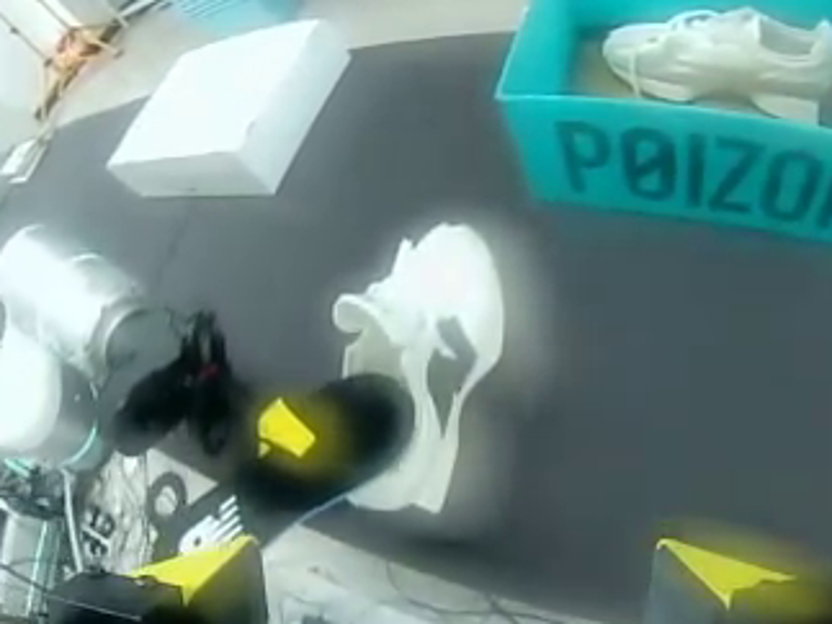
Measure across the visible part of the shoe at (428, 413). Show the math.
Actual size ≈ 25.7 cm
Edge pixels: (411, 241), (438, 510)
Size in pixels = sqrt((438 - 411)^2 + (510 - 241)^2) = 270 px
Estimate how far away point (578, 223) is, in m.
0.55
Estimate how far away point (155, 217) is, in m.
0.82
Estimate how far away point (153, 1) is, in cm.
355.2
